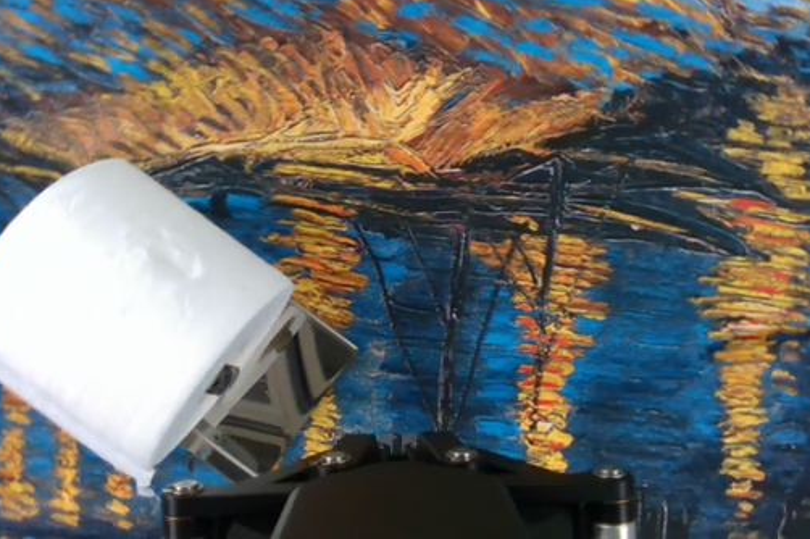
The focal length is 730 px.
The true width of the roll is 4.3 inches.
